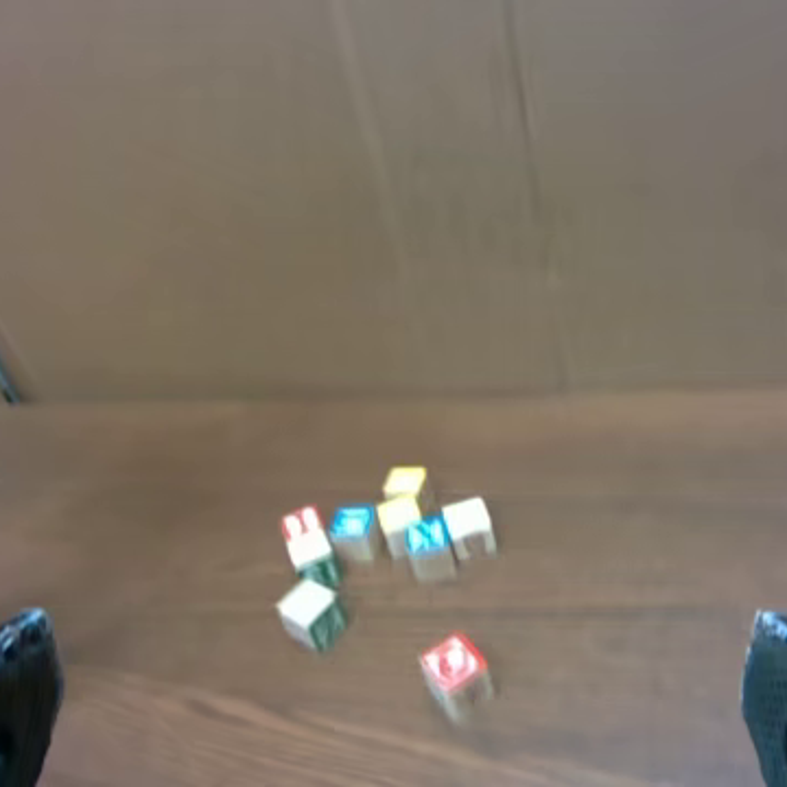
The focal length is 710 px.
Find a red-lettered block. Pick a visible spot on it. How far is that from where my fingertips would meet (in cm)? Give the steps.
Where the fingertips would meet: pixel (396, 650), depth: about 9.5 cm
Red-lettered block: pixel (451, 663), depth: about 41.5 cm
Forward = object depth - fingertip depth = 41.5 - 9.5 = 32.0 cm
Right of the fingertips: about 3.2 cm
Down from the fingertips: about 12.5 cm
Total distance = sqrt(forward^2 + right^2 + down^2) = sqrt(32.0^2 + 3.2^2 + 12.5^2) = 34.5 cm
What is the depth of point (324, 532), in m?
0.553
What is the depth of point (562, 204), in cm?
59.7
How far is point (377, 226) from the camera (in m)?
0.673
